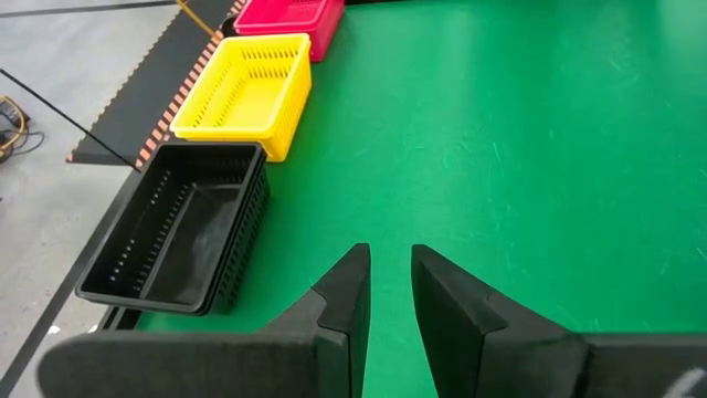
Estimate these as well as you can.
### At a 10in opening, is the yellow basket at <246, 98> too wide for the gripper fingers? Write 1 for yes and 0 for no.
0

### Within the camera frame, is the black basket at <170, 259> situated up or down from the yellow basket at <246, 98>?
down

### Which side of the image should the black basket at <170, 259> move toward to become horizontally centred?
right

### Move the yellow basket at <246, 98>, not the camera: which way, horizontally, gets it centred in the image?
right

